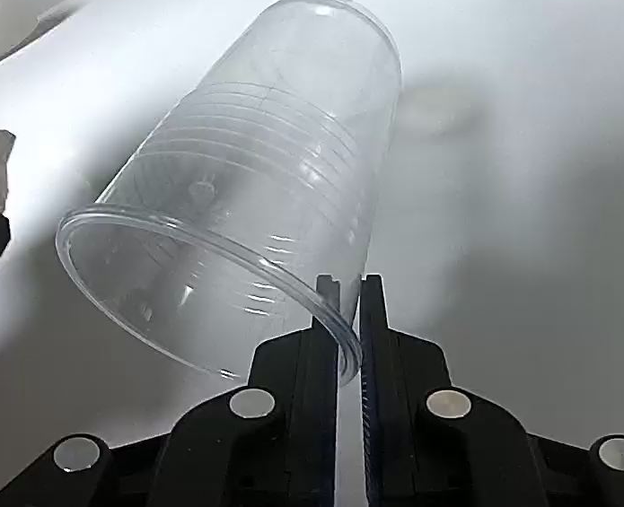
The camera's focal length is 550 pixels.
What's the z-distance of the spot at pixel x=503, y=446 from the camera?
(A) 133 mm
(B) 73 mm
(B) 73 mm
What's the z-distance of the spot at pixel x=253, y=487 from the camera?
(A) 39 mm
(B) 74 mm
(B) 74 mm
What's the z-distance of the spot at pixel x=338, y=30 from the camera?
(A) 148 mm
(B) 251 mm
(C) 426 mm
(A) 148 mm
What's the z-distance of the spot at pixel x=575, y=493 from the camera?
(A) 598 mm
(B) 69 mm
(C) 291 mm
(D) 142 mm
(B) 69 mm
What's the z-distance of the spot at pixel x=261, y=296 from the camera?
(A) 149 mm
(B) 218 mm
(A) 149 mm
What's the z-distance of the spot at pixel x=522, y=102 from the camera?
(A) 513 mm
(B) 118 mm
(C) 246 mm
(D) 1070 mm
(C) 246 mm
